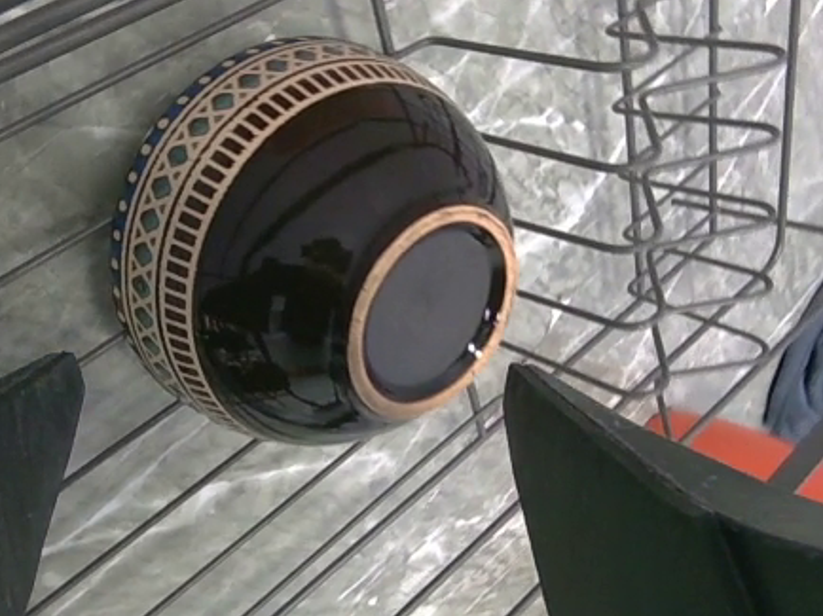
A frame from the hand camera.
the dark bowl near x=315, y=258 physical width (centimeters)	10
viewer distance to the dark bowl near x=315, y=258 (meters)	0.16
